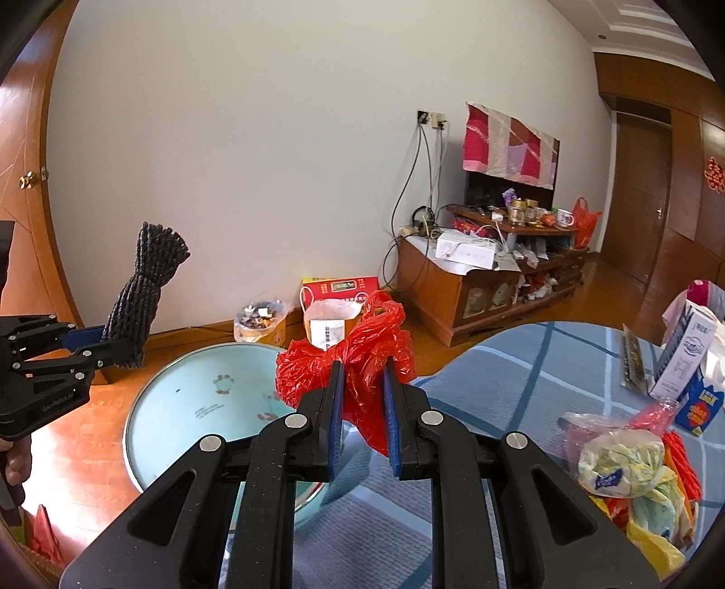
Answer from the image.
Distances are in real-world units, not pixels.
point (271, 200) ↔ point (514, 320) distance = 139.7 centimeters
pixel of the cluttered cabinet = (490, 281)
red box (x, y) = (340, 290)
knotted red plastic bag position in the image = (354, 362)
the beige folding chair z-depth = No beige folding chair in this image
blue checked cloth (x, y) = (520, 389)
